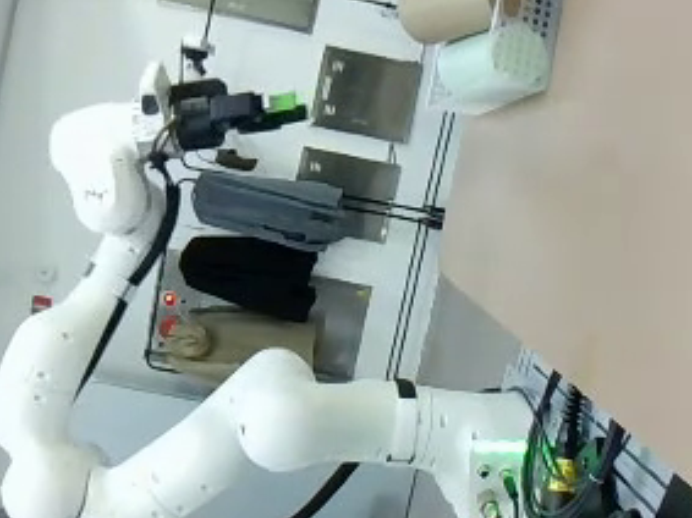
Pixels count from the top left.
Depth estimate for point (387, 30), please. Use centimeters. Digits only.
430.1
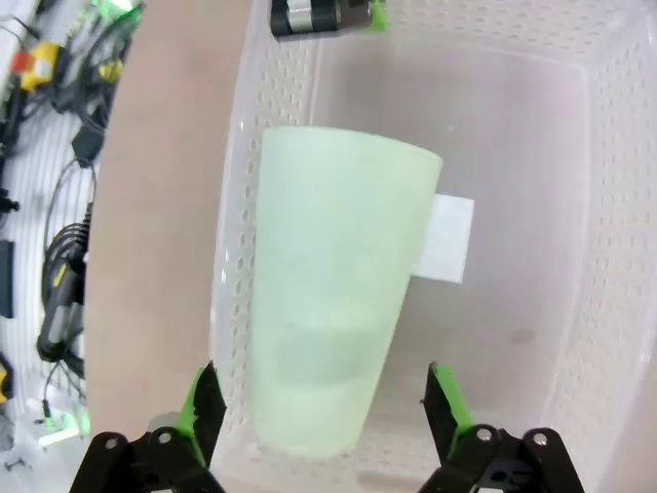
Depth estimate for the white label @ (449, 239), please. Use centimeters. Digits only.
21.8
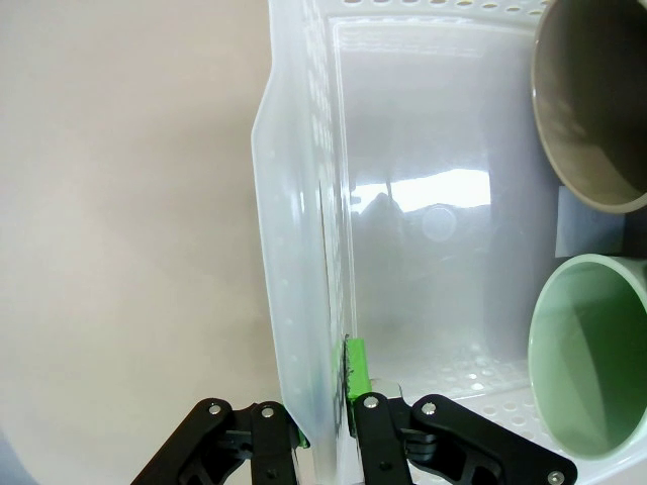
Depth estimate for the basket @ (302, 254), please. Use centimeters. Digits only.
8.6
